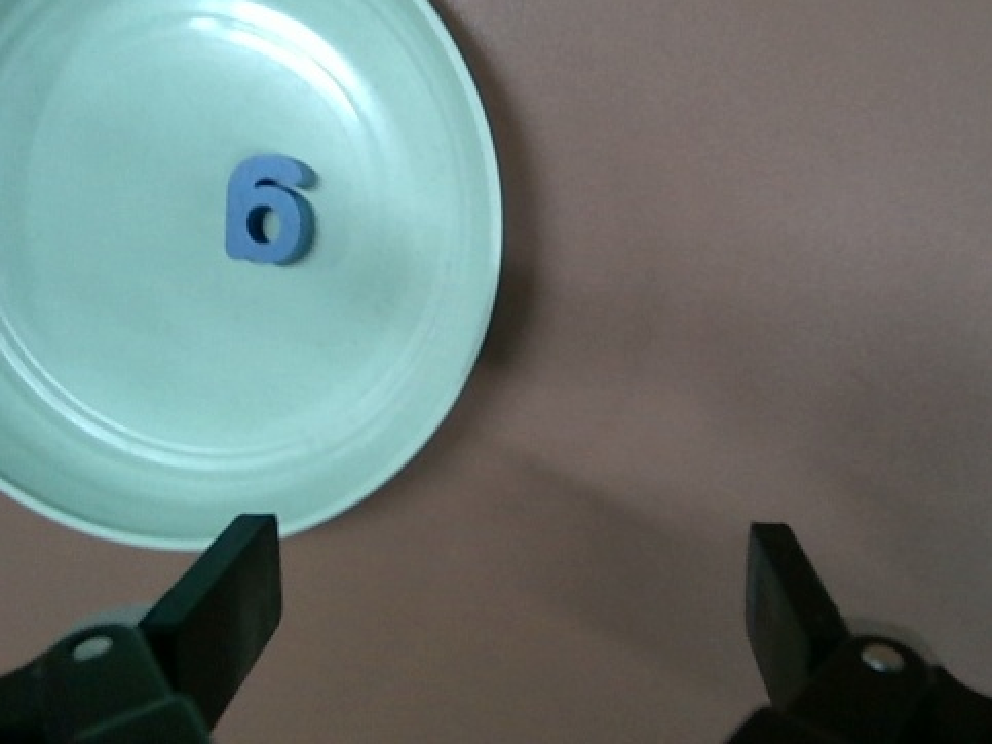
> Gripper needs to face the green plate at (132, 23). What's the shift across and up/down?
123 mm to the left, 127 mm up
> So how far away from us is the green plate in this picture?
242 mm
